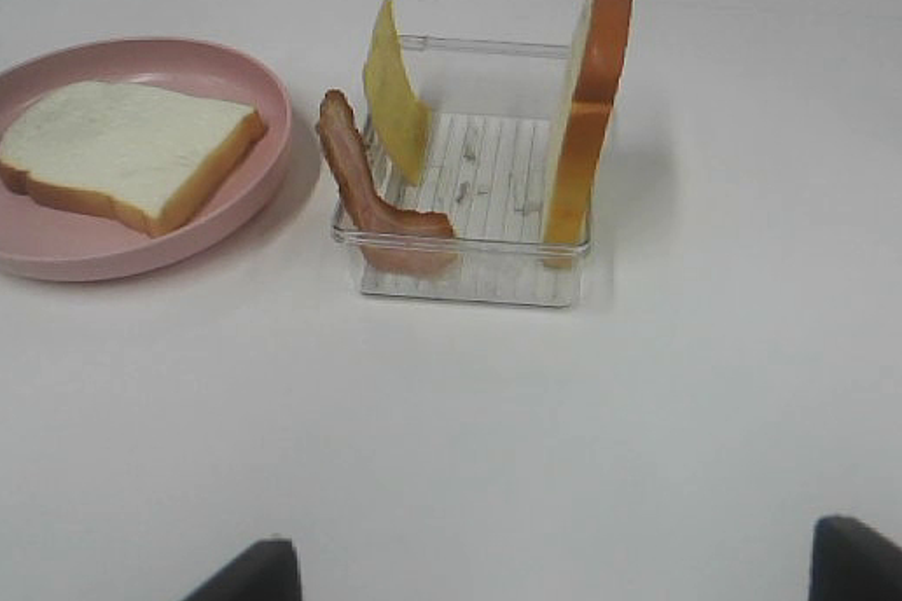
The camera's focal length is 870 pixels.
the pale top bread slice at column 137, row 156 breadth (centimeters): 13.2
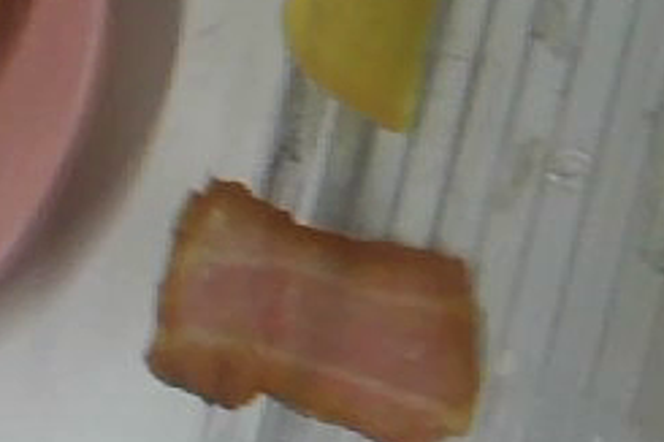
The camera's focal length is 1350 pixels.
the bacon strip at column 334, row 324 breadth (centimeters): 4.5
